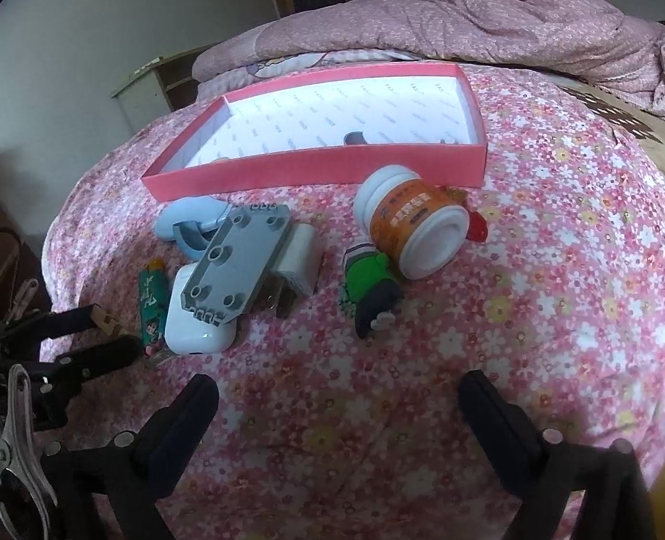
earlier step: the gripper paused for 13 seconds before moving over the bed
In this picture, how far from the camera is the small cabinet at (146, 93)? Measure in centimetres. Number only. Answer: 112.9
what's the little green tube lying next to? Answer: it's next to a white rounded object that's partly under a grey studded plate.
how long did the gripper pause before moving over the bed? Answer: it paused for 13 seconds.
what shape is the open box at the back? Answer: it's a shallow rectangle with low sides.
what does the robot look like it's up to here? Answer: it seems to be sorting or picking up small objects on the bed, maybe to put them in the box.
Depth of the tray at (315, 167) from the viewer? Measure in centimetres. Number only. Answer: 18.5
